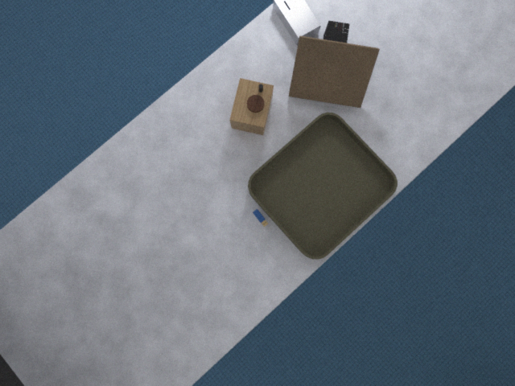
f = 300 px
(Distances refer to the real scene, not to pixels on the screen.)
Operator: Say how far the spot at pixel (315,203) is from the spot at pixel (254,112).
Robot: 0.25 meters
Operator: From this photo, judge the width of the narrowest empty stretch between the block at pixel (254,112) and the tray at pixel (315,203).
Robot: 0.06 meters
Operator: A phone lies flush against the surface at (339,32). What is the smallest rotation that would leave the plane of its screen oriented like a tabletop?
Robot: 0°
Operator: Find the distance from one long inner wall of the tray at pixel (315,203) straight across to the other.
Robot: 0.24 meters
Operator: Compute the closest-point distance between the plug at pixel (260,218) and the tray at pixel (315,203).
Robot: 0.01 meters
